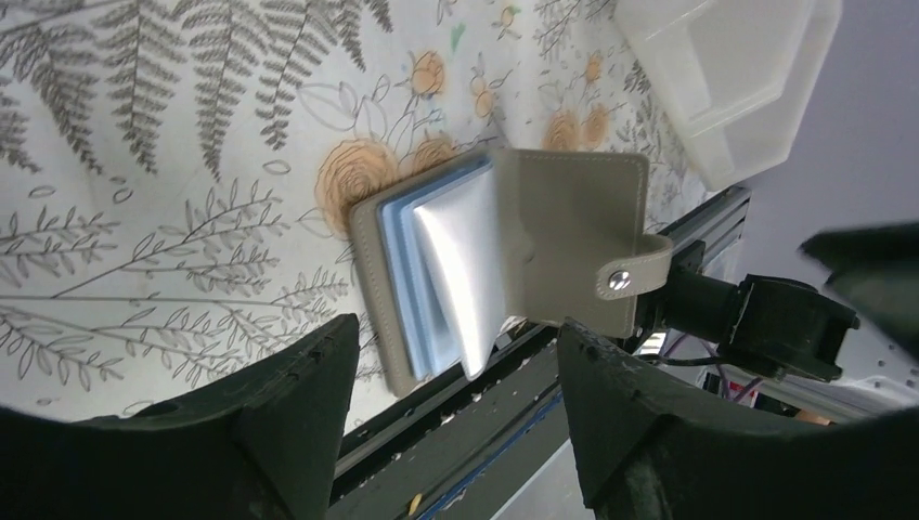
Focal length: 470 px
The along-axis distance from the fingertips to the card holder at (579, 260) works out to seven centimetres.
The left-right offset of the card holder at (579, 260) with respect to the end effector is six centimetres right.
